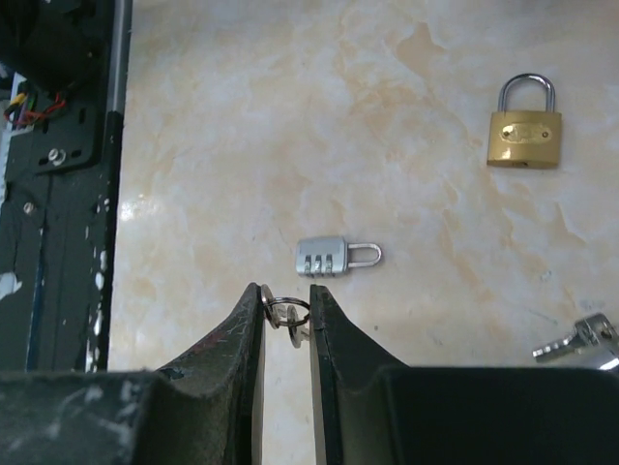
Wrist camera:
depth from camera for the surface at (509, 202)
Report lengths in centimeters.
24.2
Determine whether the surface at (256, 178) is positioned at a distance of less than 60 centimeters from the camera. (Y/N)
Y
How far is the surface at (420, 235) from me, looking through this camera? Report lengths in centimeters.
25.4
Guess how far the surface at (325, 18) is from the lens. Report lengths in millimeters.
313
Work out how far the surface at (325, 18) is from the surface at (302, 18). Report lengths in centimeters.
1.9
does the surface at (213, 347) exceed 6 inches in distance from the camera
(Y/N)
N
